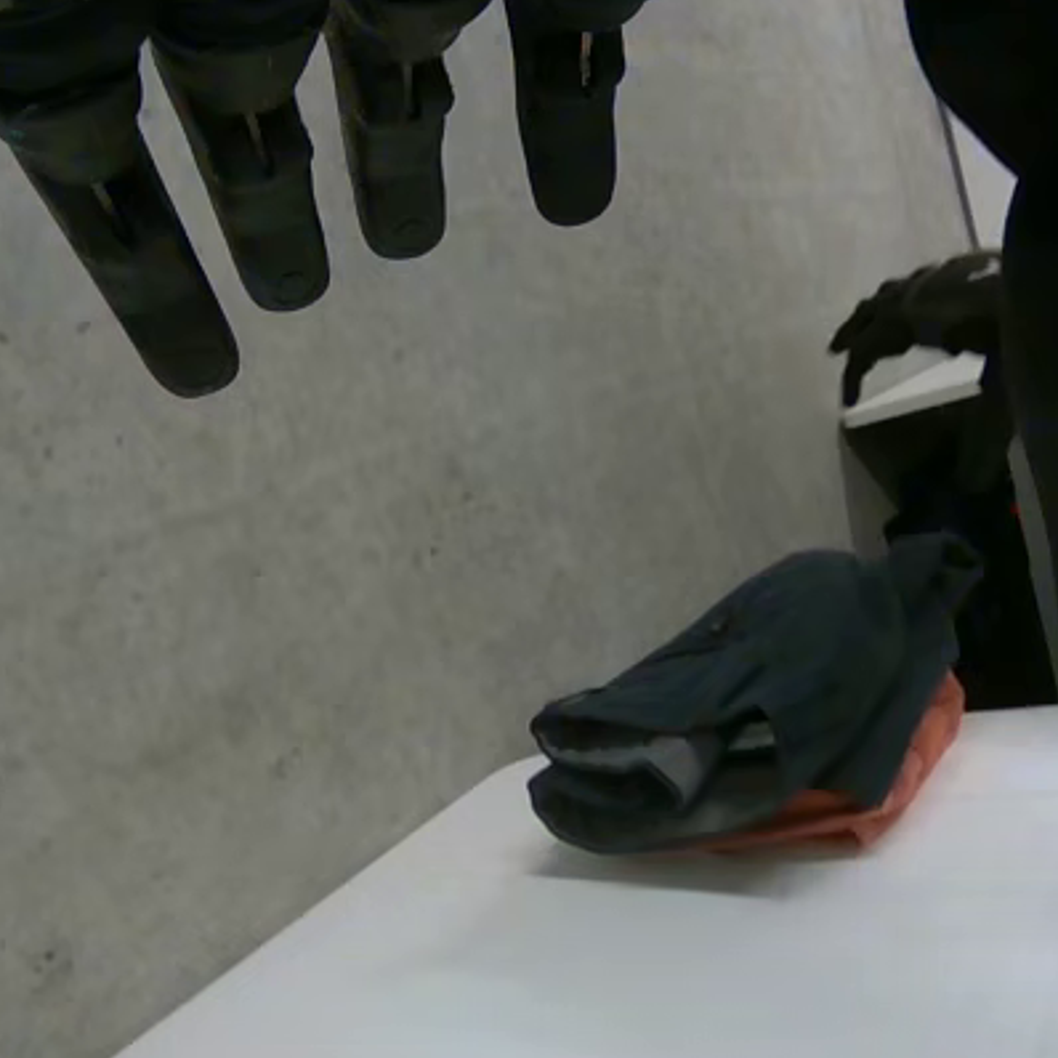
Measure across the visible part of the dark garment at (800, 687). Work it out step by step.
Actual span ≈ 25.8 cm
Edge pixels: (539, 746), (954, 653)
Span in the image = √((954 - 539)² + (746 - 653)²) = 425 px
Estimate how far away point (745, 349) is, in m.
1.492
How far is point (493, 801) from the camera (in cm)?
88.5
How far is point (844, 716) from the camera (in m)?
0.549
